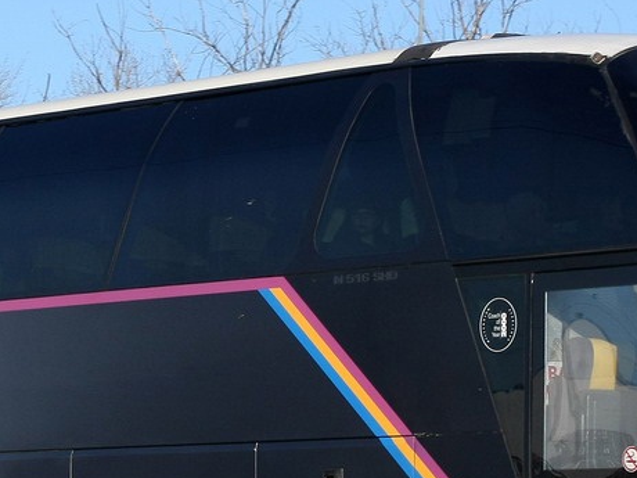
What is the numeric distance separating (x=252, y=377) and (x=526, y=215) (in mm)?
2529

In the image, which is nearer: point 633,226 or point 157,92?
point 633,226

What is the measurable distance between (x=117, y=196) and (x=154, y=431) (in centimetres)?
171

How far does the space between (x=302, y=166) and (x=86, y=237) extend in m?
2.10

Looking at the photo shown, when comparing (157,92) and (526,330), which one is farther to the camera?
(157,92)

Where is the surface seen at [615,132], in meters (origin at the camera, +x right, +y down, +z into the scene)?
(1.74, -0.62, 14.67)

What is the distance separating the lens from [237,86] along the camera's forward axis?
17494 millimetres

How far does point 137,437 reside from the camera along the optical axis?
17.4m

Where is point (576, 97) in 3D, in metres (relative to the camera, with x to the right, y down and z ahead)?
(1.54, -0.84, 14.99)

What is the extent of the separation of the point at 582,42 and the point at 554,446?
2.53 m

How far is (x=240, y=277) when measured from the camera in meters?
16.7

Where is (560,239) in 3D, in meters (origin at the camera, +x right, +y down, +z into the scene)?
(1.43, 0.00, 14.80)

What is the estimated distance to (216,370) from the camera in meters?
16.8

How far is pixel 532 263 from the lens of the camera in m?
14.9

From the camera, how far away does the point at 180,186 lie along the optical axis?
17.3 metres

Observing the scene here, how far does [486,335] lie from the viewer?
15.1m

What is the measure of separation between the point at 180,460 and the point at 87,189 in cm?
220

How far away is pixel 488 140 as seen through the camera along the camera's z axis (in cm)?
1535

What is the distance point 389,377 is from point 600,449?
1.70m

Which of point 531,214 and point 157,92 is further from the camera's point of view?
point 157,92

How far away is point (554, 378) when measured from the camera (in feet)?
48.5
